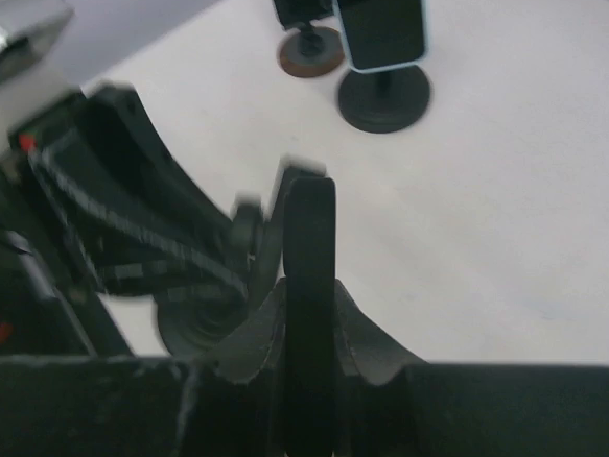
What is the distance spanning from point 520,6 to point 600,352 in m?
0.447

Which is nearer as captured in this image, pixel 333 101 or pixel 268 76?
pixel 333 101

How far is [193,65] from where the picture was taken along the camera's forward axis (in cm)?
57.1

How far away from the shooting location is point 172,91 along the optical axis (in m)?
0.553

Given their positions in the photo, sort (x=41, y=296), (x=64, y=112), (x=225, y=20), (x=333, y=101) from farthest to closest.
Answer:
(x=225, y=20)
(x=333, y=101)
(x=41, y=296)
(x=64, y=112)

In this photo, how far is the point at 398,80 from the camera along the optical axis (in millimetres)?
477

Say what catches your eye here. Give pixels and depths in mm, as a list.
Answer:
- phone (309, 245): 116 mm

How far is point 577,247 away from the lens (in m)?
0.370

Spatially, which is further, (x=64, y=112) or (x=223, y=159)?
(x=223, y=159)

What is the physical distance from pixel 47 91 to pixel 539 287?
39.0cm

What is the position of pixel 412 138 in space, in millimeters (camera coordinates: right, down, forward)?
(121, -101, 458)

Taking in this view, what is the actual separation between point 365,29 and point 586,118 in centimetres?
27.2

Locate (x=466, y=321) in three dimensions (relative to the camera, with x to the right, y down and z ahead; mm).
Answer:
(144, 83, 355)

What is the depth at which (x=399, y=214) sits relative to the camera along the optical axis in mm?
415

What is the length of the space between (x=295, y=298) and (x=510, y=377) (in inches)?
3.17

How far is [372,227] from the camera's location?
412mm

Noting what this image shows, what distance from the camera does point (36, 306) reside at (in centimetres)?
41.7

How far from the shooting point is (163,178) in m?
0.229
